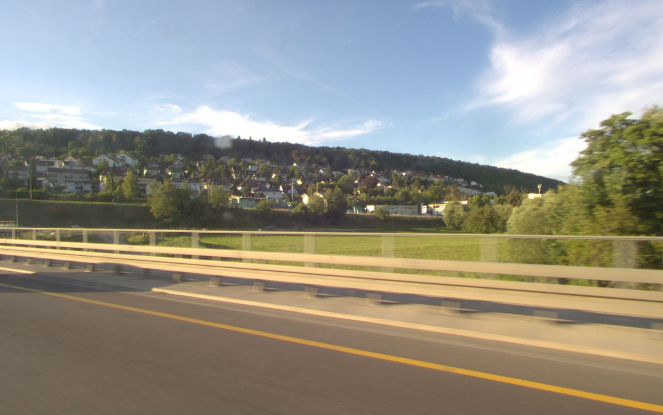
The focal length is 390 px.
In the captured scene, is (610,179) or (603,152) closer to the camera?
(610,179)

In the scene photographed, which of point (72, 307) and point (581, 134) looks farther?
point (581, 134)

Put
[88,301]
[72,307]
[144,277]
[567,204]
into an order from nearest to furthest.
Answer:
1. [72,307]
2. [88,301]
3. [144,277]
4. [567,204]

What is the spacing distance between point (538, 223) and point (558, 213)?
226 centimetres

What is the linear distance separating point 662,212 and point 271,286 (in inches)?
1531

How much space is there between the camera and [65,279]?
1061cm

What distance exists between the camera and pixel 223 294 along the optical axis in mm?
8103

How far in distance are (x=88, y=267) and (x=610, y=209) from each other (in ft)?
125

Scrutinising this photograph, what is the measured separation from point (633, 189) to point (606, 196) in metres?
1.97

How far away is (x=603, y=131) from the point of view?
38339mm

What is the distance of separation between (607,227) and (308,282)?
31.3 m

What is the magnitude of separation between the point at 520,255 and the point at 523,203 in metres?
5.80

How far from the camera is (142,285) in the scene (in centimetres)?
917

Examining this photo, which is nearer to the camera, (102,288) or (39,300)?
(39,300)

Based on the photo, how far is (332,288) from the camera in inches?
329

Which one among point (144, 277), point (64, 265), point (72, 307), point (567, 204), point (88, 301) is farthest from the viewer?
point (567, 204)

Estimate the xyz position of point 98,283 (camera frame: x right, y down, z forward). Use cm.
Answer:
(-597, 187, 982)

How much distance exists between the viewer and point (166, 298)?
802cm

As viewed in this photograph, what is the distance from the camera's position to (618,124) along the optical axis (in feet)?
122

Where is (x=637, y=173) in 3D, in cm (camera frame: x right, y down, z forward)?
(3120, -324, 4141)

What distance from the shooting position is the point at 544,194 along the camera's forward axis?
1861 inches

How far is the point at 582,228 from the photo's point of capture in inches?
1256

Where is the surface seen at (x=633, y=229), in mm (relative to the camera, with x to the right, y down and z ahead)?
(25027, 1816, 33462)
